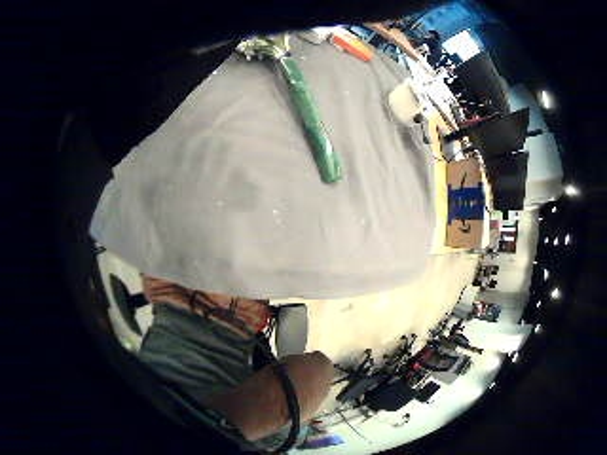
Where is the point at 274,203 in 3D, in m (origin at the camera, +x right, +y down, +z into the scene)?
(-0.043, -0.005, 0.194)

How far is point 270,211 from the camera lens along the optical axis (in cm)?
19.2

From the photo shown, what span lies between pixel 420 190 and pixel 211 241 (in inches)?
17.84

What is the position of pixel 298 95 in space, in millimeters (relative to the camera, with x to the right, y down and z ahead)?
(-12, -171, 189)

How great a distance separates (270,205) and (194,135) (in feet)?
0.488

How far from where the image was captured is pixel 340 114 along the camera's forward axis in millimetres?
239

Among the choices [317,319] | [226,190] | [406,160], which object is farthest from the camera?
[317,319]

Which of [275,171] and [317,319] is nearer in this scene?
[275,171]

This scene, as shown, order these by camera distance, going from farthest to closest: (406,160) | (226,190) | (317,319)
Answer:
1. (317,319)
2. (406,160)
3. (226,190)

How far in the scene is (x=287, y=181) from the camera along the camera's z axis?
202 mm

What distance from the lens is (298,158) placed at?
0.210m

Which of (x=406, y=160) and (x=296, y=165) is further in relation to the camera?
(x=406, y=160)

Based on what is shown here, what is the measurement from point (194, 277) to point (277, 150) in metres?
0.211

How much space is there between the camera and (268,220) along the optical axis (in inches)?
7.47

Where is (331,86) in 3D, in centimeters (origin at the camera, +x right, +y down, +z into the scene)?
(4.9, -24.3, 23.6)

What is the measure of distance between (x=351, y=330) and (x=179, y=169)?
153.4 centimetres

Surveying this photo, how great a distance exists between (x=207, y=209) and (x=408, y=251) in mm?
402

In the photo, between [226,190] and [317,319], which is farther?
[317,319]

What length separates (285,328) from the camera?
301mm

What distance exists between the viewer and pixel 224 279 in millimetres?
167

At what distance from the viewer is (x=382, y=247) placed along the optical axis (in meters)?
0.262

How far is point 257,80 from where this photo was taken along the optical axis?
0.620 feet

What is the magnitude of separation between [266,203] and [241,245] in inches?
2.52
